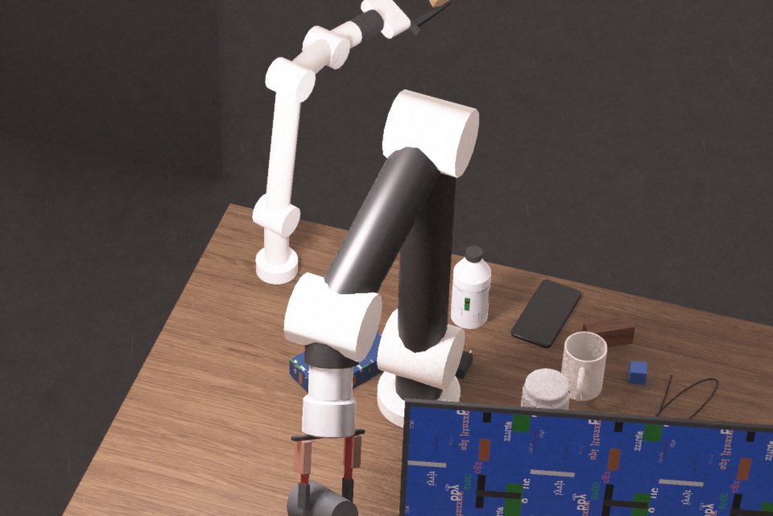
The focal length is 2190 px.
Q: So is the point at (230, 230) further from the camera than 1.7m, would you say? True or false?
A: True.
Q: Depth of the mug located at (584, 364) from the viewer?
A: It's roughly 3.71m from the lens.
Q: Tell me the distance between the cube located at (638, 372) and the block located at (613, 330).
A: The distance is about 0.10m.
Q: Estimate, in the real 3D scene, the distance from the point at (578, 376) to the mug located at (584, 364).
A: About 0.02m.
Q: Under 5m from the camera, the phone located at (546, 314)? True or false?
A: True.
